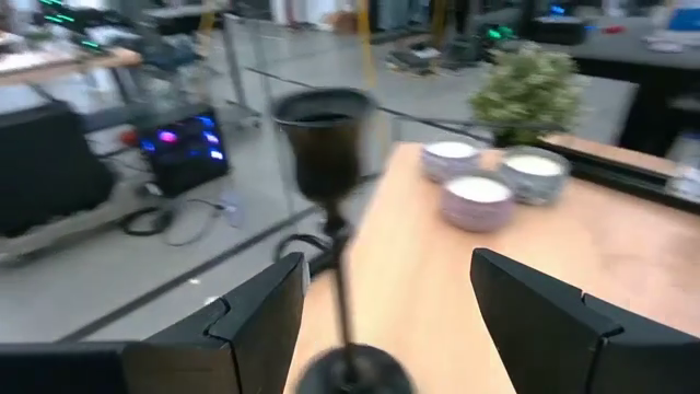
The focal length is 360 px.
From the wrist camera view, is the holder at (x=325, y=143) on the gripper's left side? Yes.
